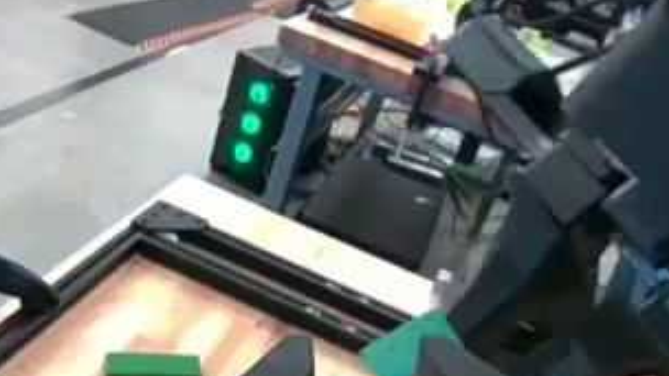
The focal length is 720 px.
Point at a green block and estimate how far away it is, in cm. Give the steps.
Pixel: (137, 370)
Opposite edges: (104, 368), (201, 371)
Size in pixels = √((201 - 104)² + (371 - 368)²) = 97 px
Real size ≈ 7.5 cm
Depth = focal length × real size / size in pixels = 720 × 7.5 / 97 = 55.7 cm
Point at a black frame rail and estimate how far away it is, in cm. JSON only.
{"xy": [170, 238], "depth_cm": 71.7}
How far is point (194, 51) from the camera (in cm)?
395.8
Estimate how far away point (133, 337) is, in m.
0.607
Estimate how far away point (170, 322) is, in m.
0.637
